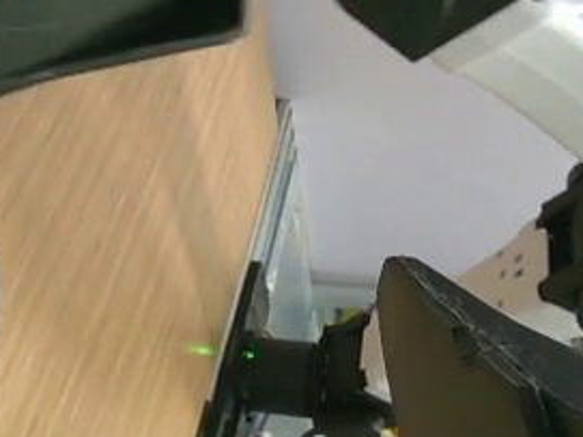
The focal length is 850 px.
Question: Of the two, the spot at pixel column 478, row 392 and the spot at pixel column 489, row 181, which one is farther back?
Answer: the spot at pixel column 489, row 181

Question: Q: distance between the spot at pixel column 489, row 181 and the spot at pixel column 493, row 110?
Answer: 3.7 inches

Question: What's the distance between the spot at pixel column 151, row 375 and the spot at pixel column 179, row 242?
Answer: 3.6 inches

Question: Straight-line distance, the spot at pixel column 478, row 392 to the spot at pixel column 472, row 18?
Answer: 9.4 inches

